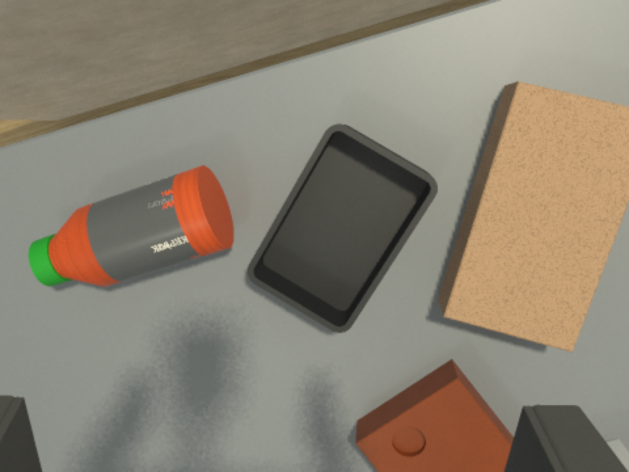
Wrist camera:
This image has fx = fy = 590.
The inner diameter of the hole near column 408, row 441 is 2 cm.
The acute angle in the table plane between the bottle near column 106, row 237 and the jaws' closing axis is 20 degrees.
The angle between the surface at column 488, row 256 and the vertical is 90 degrees.
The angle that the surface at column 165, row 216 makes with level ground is 10 degrees.
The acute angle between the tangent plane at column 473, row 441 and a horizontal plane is 0 degrees.
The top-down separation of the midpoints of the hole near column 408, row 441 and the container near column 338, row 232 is 13 cm.
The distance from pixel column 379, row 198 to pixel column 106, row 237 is 16 cm.
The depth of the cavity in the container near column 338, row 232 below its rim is 3 cm.
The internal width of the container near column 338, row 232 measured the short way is 6 cm.
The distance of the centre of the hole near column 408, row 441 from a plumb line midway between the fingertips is 13 cm.
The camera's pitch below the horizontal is 78 degrees.
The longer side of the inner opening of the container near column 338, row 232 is 9 cm.
